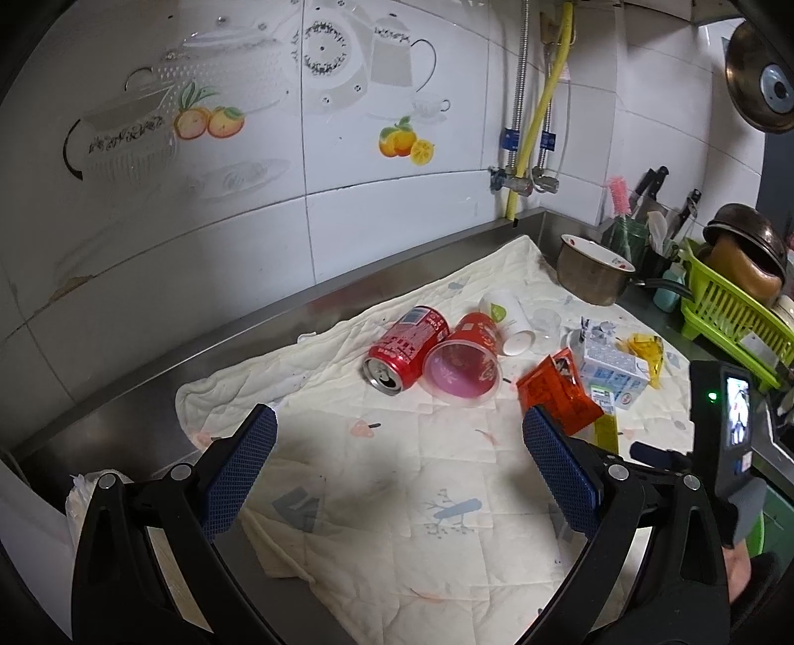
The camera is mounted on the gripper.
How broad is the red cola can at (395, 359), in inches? About 2.3in across.
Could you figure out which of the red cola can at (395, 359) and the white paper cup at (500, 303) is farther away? That's the white paper cup.
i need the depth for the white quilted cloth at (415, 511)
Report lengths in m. It's roughly 0.248m from the lens.
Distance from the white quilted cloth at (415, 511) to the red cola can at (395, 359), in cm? Somewhere around 16.3cm.
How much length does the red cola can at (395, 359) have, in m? Estimated 0.122m.
